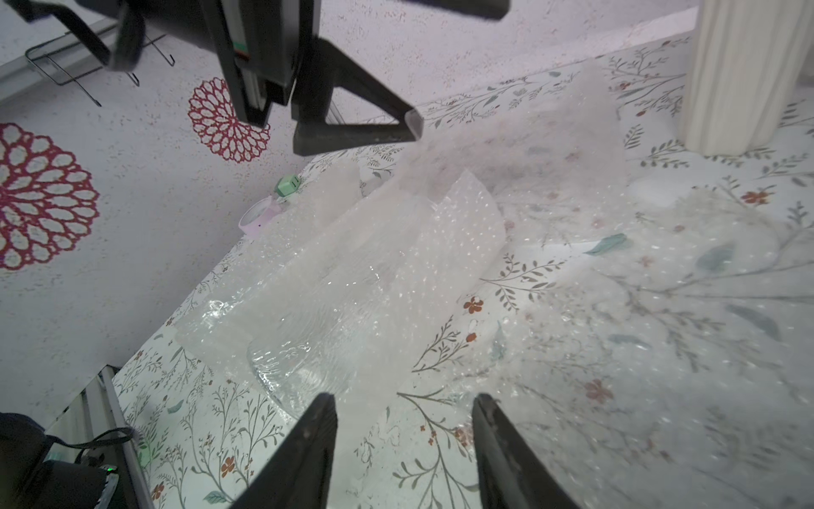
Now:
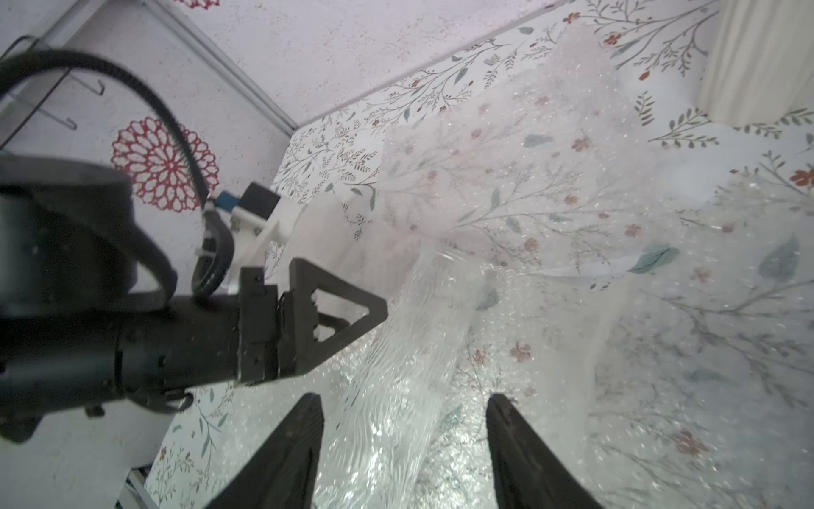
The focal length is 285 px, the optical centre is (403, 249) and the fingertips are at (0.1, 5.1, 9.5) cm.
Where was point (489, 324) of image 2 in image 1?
[453, 282]
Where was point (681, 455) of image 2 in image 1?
[588, 400]
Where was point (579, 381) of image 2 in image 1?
[517, 333]
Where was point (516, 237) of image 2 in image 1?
[498, 219]
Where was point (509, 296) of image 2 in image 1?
[477, 262]
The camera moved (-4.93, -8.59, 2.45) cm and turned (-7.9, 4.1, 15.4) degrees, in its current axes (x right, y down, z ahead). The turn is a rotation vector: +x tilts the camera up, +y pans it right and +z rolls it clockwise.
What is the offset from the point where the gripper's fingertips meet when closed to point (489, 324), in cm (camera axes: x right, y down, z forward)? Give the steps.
Match in image 1: (453, 282)
Lens distortion: small
With the camera's turn undone = (453, 282) rotated by (7.9, -4.1, -15.4) degrees = (434, 231)
Shift in y = 231 - 324 = -93 px
Pixels from centre = 231 - 249 = -18 px
Depth = (focal length × move down - pixels from centre × move ahead) / shift = (285 × (-8.59) - (-18) × 2.45) / (-93) = (-2448.15 - (-44.1)) / (-93) = -2404.05 / (-93) = 25.9 cm
Right of the camera ≈ 7.9 cm
Down from the camera ≈ 6.3 cm
Offset = (right, down, depth) - fingertips = (7.9, 6.3, 25.9) - (0.1, 5.1, 9.5) = (7.8, 1.2, 16.4) cm
Between the fingers? no
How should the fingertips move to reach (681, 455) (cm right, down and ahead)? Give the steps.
Match in image 1: (588, 400)
Lens distortion: small
With the camera's turn undone = (588, 400) rotated by (7.9, -4.1, -15.4) degrees = (578, 302)
Shift in y = 302 - 455 = -153 px
Pixels from centre = 302 - 249 = 53 px
Depth = (focal length × move down - pixels from centre × move ahead) / shift = (285 × (-8.59) - 53 × 2.45) / (-153) = (-2448.15 - 129.85) / (-153) = -2578 / (-153) = 16.8 cm
Right of the camera ≈ 16.5 cm
Down from the camera ≈ 11.3 cm
Offset = (right, down, depth) - fingertips = (16.5, 11.3, 16.8) - (0.1, 5.1, 9.5) = (16.4, 6.2, 7.3) cm
Between the fingers? no
